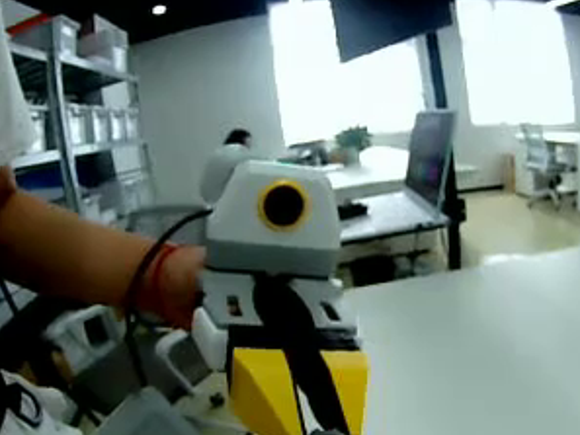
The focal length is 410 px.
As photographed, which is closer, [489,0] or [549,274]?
[549,274]

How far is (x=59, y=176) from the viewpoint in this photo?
214.8cm

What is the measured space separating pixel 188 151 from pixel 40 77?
8.813 ft

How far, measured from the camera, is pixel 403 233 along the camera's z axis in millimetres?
898

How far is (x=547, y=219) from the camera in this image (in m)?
3.504

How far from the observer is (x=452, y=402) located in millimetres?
455

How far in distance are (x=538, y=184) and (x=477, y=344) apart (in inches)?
170.03

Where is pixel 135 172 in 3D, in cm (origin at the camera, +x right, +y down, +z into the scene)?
(-130.6, -39.6, 333.6)

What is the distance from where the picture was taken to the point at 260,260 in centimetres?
23.4

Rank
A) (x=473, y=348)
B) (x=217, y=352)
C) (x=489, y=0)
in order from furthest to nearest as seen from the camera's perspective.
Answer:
(x=489, y=0)
(x=473, y=348)
(x=217, y=352)

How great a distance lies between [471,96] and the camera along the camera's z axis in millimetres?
4565

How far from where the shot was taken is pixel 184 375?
4.063 ft

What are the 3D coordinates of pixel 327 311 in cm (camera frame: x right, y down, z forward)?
(2.0, 5.0, 21.8)

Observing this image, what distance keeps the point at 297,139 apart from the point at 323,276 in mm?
4462

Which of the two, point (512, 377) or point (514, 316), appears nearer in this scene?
point (512, 377)

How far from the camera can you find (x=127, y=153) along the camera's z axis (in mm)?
3361

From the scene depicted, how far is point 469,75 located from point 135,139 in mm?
3845

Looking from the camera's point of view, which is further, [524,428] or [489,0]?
[489,0]

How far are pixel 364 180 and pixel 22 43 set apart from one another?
83.64 inches

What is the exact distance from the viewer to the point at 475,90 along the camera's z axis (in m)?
4.550

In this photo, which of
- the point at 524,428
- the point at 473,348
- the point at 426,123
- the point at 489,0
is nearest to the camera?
the point at 524,428

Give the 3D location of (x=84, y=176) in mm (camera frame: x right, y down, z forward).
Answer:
(-1558, -337, 2875)

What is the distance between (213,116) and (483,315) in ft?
14.134
